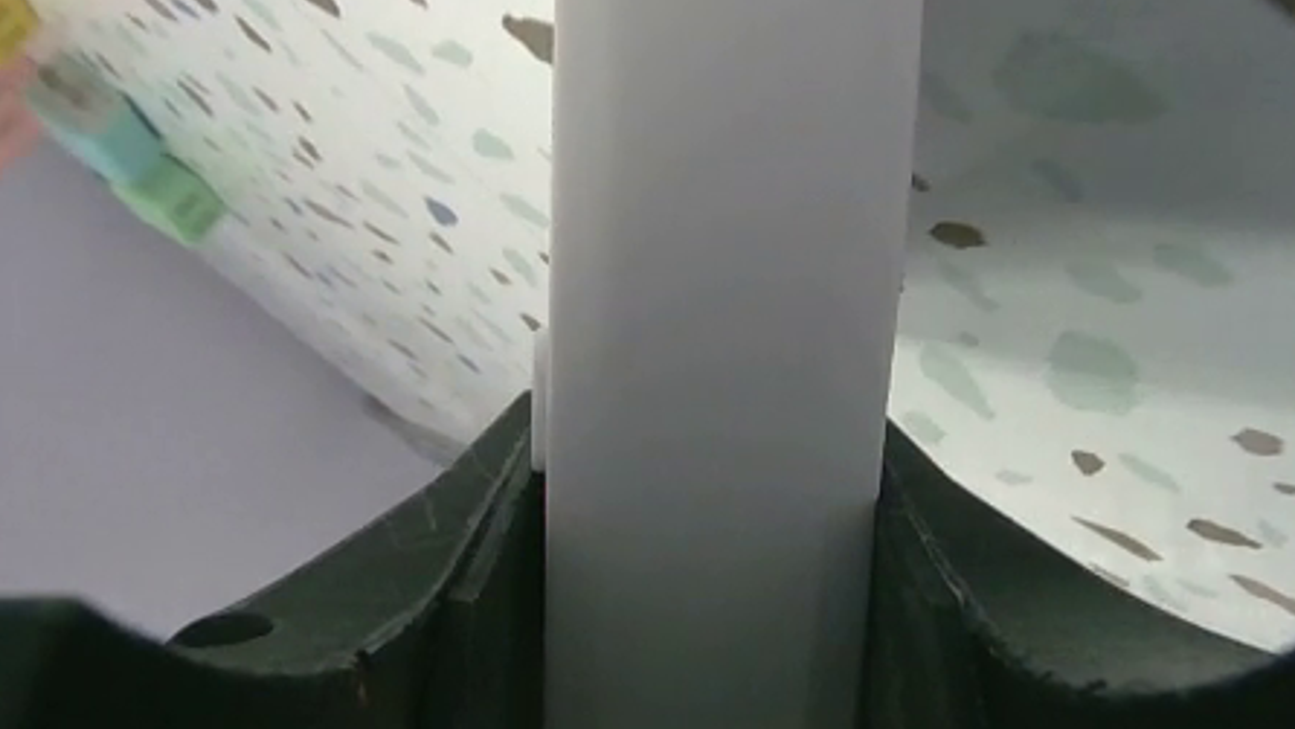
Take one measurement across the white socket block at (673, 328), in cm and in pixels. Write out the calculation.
Real span ≈ 2.7 cm
Edges: (551, 325), (894, 335)
Apparent span = √((894 - 551)² + (335 - 325)²) = 343 px
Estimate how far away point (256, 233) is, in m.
0.56
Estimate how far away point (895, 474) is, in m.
0.11
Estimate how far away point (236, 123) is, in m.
0.39
